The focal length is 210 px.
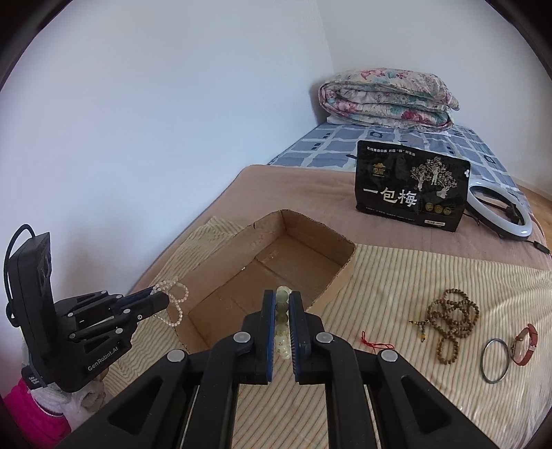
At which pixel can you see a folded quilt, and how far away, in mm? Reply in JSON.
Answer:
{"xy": [386, 97], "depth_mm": 767}

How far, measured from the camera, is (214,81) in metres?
0.47

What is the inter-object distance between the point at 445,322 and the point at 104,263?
2.093 ft

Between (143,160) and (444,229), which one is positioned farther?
(143,160)

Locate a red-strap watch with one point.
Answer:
[524, 345]

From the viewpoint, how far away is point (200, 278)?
32.4 cm

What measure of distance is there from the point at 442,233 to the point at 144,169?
2.141ft

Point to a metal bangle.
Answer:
(495, 359)

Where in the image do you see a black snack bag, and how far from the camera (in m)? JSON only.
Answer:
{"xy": [411, 187], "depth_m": 0.340}

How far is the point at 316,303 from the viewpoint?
0.800ft

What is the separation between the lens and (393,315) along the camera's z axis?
25.3 cm

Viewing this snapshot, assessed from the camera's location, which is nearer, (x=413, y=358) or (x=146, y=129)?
(x=413, y=358)

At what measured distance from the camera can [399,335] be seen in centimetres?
22.9

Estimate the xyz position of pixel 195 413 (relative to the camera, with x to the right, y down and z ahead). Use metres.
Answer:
(-0.022, 0.045, 0.038)

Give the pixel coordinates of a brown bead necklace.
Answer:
(452,321)

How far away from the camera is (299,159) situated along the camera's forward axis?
71.0 cm

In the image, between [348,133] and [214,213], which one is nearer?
[214,213]

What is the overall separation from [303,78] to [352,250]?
99.1 cm

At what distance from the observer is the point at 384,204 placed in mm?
382

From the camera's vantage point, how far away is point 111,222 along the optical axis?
1.151ft

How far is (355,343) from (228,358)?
0.23 m

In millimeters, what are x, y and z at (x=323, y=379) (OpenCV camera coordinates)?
(16, 48, 60)

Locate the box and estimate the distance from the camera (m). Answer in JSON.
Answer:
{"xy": [338, 276], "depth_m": 0.257}
